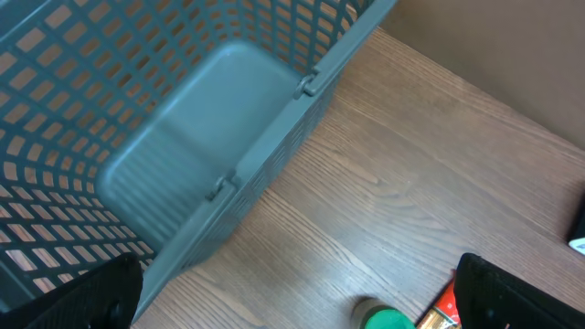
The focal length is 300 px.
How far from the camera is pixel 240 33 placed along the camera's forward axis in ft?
1.71

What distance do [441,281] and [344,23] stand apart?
0.40m

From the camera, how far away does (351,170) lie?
0.49 metres

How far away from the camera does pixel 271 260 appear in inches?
17.99

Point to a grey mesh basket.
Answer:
(183, 119)

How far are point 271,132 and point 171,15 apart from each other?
289 mm

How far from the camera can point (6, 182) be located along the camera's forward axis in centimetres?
30.5

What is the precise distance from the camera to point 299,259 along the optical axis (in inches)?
17.97

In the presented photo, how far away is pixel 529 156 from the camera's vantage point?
1.618ft

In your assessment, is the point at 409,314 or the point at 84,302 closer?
the point at 84,302

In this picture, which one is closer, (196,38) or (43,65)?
(43,65)

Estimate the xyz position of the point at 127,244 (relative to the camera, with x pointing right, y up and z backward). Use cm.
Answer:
(-22.1, -10.5, -39.1)

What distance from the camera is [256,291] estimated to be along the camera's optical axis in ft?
1.46

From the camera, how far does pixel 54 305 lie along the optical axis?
62mm

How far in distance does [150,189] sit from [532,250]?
0.60m

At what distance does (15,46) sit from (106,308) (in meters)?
0.30

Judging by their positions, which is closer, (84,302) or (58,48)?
(84,302)

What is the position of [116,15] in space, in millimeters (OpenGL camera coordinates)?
(-199, 167, -328)
